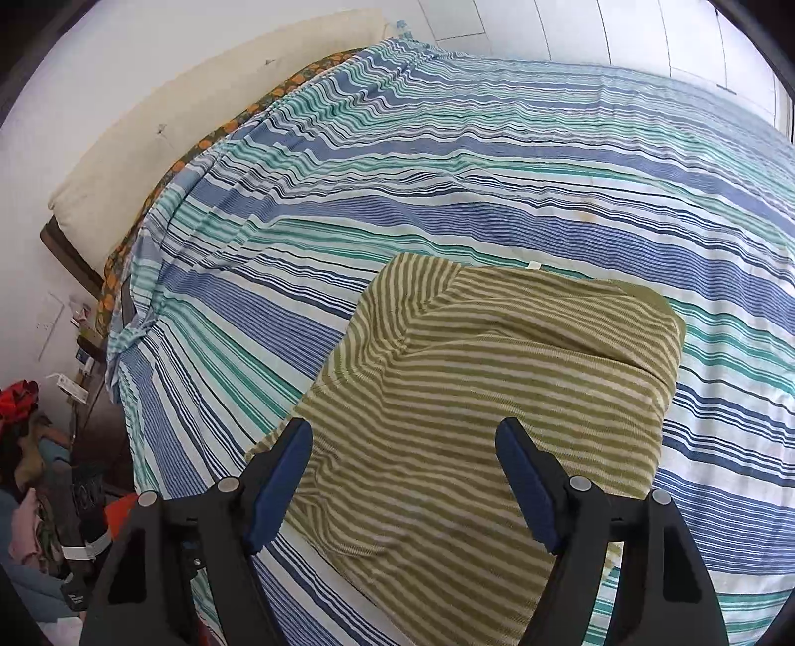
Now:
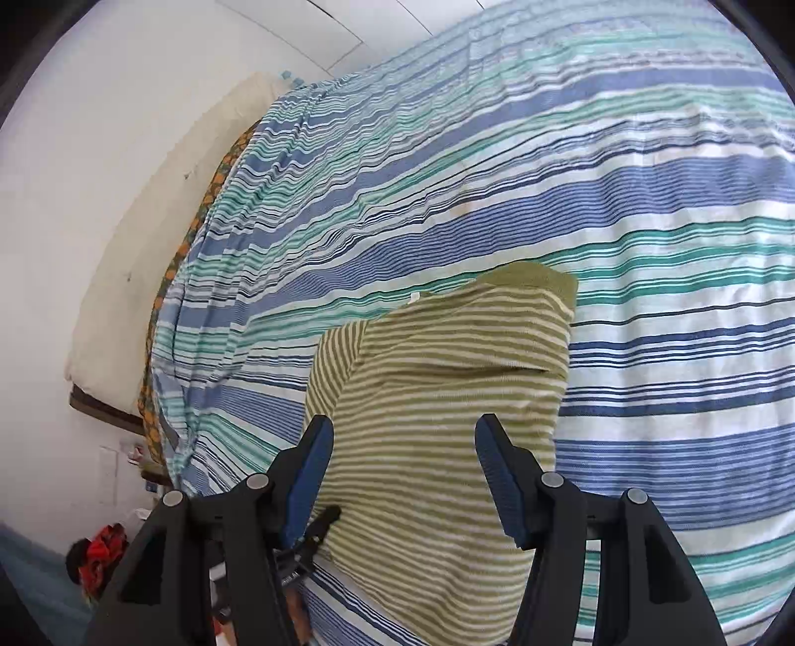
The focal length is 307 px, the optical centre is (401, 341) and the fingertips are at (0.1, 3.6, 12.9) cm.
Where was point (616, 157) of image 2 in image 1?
[726, 251]
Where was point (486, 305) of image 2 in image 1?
[619, 305]
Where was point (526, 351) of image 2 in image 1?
[659, 361]
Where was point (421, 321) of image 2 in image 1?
[535, 290]
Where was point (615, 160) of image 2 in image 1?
[725, 253]
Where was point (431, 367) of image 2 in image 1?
[551, 335]
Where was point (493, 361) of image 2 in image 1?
[628, 356]
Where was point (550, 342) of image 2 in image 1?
[672, 363]
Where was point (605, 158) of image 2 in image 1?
[717, 247]
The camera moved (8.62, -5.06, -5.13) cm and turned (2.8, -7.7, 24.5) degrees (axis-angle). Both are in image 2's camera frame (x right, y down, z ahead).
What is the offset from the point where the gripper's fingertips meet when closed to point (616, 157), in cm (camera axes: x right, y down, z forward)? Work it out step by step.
Match in image 1: (726, 251)
Lens distortion: too large to triangulate
Depth ≈ 17.2 cm
Right of the camera ≈ 17.9 cm
Down from the camera ≈ -15.3 cm
Offset = (right, down, depth) - fingertips = (17.9, -15.3, 17.2) - (0.1, 3.6, 12.9) = (17.8, -18.9, 4.3) cm
Is that point where the fingertips would close? no
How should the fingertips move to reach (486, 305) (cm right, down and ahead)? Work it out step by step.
Match in image 1: (619, 305)
Lens distortion: too large to triangulate
Depth ≈ 21.7 cm
Right of the camera ≈ 6.2 cm
Down from the camera ≈ -2.6 cm
Offset = (right, down, depth) - fingertips = (6.2, -2.6, 21.7) - (0.1, 3.6, 12.9) = (6.1, -6.2, 8.8) cm
Is that point where the fingertips would close? no
